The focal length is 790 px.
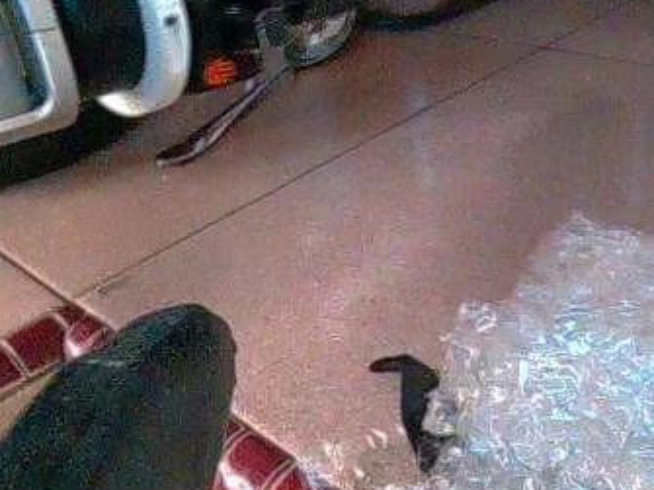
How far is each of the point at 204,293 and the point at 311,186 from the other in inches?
3.04

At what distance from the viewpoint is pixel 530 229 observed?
0.895 feet

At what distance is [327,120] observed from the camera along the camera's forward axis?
1.289 feet

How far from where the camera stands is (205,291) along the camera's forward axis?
280mm

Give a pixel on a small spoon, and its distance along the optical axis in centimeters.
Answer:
(237,104), 42.5 centimeters

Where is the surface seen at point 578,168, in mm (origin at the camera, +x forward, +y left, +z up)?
(303, -99, 30)

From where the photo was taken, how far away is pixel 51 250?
333 millimetres

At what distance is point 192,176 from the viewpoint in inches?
14.39

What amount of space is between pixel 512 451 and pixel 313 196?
19.1 cm

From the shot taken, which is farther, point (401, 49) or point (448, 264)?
point (401, 49)

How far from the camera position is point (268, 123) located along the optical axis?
402 millimetres

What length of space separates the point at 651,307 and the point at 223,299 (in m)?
0.161

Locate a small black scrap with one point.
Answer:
(418, 397)

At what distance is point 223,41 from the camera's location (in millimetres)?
263

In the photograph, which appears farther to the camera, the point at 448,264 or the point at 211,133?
the point at 211,133

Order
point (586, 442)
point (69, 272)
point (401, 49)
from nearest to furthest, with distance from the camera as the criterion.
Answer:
point (586, 442) < point (69, 272) < point (401, 49)

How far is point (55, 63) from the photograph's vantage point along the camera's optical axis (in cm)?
23.3

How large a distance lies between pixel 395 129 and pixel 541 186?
91 millimetres

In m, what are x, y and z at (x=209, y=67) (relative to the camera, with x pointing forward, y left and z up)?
(0.264, 0.037, 0.057)
